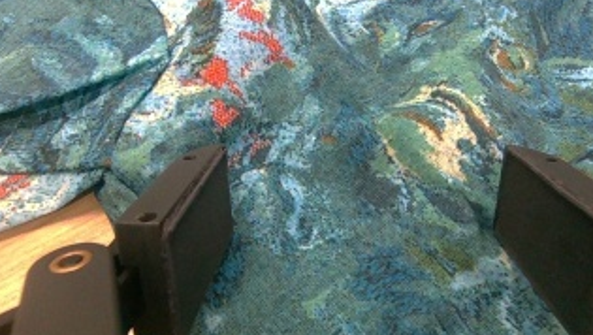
| distance from the surface at (381, 166) to the surface at (441, 270) | 3 cm. |
| distance from the surface at (264, 78) to the surface at (234, 127) | 2 cm. |
| distance from the surface at (208, 121) to the surface at (420, 19) | 8 cm. |
| distance camera to the surface at (381, 166) | 11 cm. |
| the surface at (441, 270) camera range | 10 cm. |
| lens-to-surface at (234, 127) distance | 12 cm. |
| the surface at (264, 78) z-depth | 13 cm. |
| the surface at (208, 121) distance from lens | 12 cm. |
